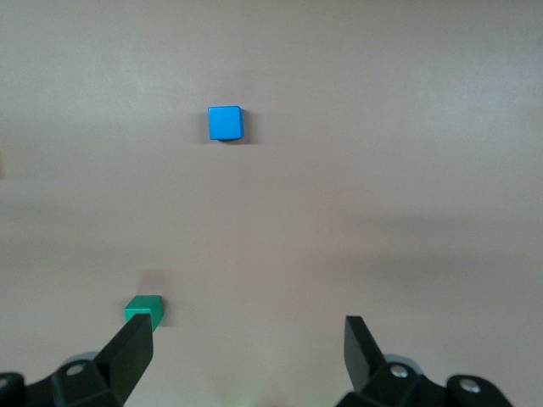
Point (185,36) lies at roughly 52.6cm from the camera.
distance from point (185,36) to point (237,75) is roughly 10.4cm
Point (355,124) sits 55.1cm from the camera.
The camera depth at point (183,220) is 58.9cm.
Straight-line distance, point (408,193) to point (183,220): 40.1cm.
From the viewpoint of this photo, point (237,75) is 53.8cm away.
The camera sees point (456,191) at a depth of 57.2cm.
